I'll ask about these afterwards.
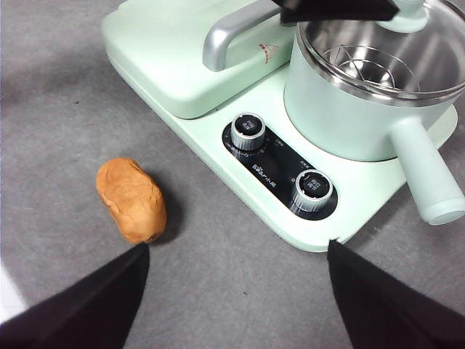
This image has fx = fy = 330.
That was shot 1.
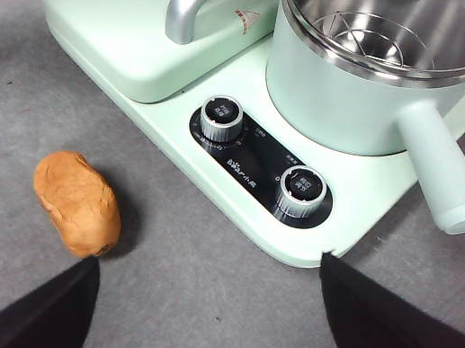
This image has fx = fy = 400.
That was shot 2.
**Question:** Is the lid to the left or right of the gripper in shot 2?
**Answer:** right

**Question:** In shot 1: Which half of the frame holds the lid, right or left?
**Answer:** right

